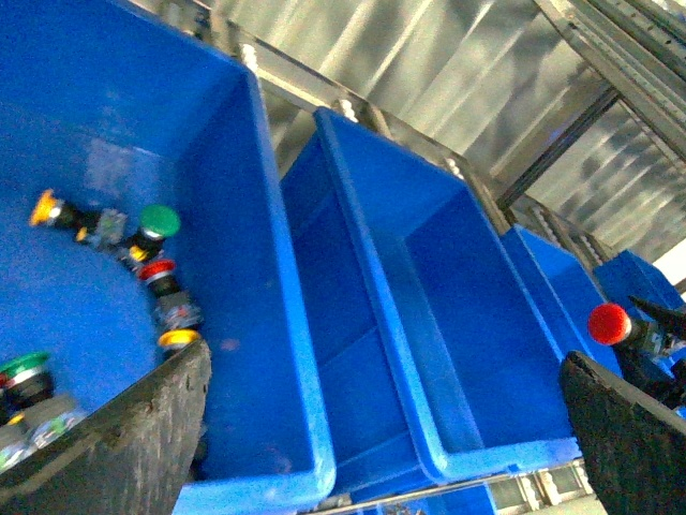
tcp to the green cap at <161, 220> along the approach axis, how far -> About 12.3 inches
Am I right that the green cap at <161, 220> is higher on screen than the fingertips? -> Yes
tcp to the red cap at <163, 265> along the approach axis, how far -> About 11.6 inches
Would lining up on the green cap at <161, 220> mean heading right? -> No
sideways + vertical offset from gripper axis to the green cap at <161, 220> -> Left 7.4 inches, down 4.2 inches
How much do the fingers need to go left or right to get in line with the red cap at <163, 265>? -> Left 7.4 inches
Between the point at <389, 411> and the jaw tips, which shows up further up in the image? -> The jaw tips
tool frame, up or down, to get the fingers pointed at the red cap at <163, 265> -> Down
